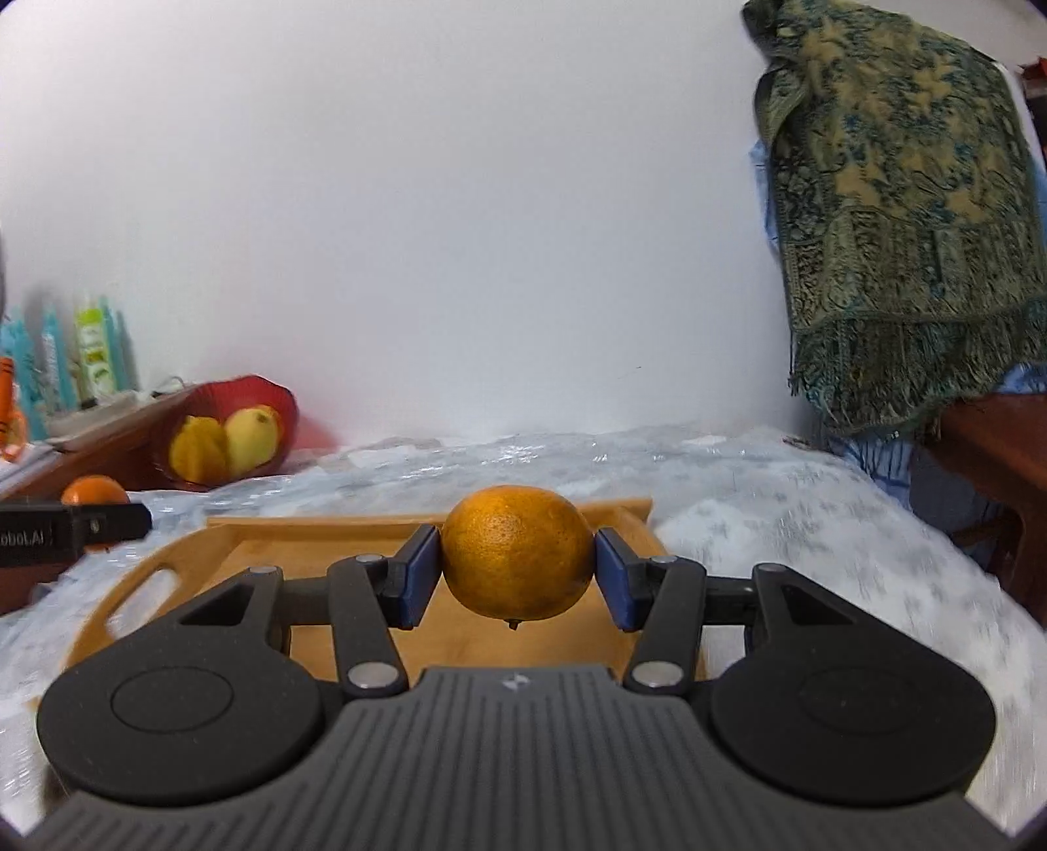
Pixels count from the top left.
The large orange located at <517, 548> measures 0.041 m across.
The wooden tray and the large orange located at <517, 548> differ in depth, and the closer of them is the large orange.
